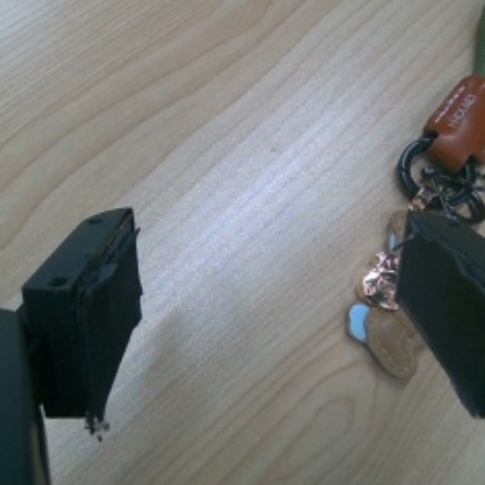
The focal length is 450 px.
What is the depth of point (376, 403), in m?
0.14
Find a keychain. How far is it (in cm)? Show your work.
Position in the image: (467, 124)
Edge pixels: (401, 156), (481, 193)
Span in the image = sqrt((481 - 401)^2 + (193 - 156)^2) = 88 px
Physical span ≈ 3.2 cm
Depth = focal length * physical span / span in the image = 450 * 3.2 / 88 = 16.4 cm
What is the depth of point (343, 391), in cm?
13.8
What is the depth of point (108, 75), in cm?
17.5
